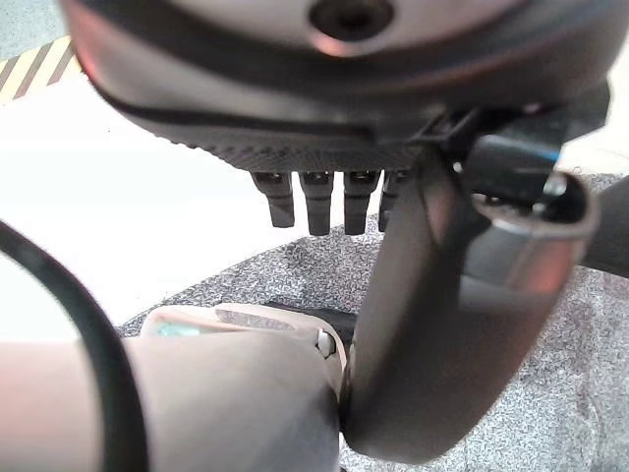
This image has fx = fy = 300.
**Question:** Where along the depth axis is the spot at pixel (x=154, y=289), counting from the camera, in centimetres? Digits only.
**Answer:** 46.5

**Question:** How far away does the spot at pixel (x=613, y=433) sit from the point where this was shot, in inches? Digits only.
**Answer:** 18.8

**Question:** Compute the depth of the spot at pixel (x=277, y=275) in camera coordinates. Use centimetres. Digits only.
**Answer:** 47.0

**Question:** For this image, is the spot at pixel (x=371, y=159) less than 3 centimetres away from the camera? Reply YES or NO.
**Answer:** NO

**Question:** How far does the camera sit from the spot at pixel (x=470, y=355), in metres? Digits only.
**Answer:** 0.062

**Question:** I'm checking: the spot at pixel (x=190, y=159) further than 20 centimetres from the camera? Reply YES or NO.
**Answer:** YES

